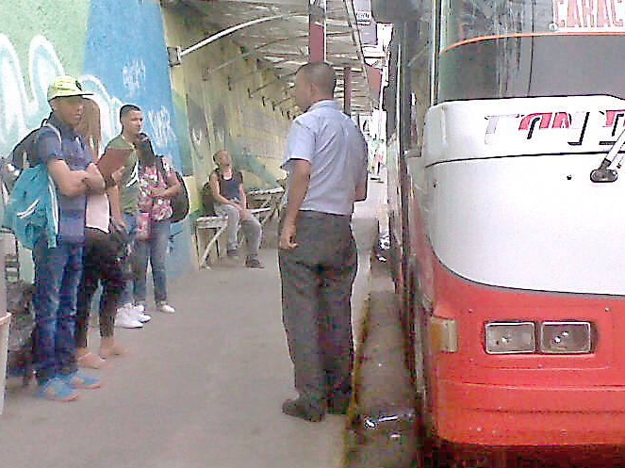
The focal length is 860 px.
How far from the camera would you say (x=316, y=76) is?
15.7 feet

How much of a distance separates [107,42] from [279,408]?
13.9 feet

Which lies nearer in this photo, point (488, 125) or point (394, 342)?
point (488, 125)

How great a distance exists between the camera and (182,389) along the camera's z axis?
17.1ft

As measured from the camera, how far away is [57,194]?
4.63 meters

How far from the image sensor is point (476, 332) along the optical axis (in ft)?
10.4

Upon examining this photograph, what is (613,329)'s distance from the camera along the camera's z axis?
3.13 metres

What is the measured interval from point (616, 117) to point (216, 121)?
30.6 ft

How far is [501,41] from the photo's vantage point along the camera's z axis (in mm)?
3367

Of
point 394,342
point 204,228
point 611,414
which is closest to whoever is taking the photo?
point 611,414

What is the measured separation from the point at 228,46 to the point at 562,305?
32.5 ft

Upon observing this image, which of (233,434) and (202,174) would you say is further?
(202,174)

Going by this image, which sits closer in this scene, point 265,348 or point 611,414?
point 611,414

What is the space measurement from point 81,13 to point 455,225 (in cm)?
487

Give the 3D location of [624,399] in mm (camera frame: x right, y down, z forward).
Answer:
(1101, 586, 3142)

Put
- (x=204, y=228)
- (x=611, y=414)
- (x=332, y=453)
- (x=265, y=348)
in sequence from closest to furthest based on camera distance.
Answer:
(x=611, y=414), (x=332, y=453), (x=265, y=348), (x=204, y=228)

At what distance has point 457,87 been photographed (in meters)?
3.42

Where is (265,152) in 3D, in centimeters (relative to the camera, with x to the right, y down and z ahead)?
(-90, -157, 1648)

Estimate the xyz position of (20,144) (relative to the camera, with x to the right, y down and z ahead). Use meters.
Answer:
(-1.66, -0.51, 4.82)

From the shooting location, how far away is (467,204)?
10.5 ft

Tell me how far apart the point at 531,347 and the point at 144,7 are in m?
6.85

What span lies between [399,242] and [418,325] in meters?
3.00

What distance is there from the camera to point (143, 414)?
4.67 metres
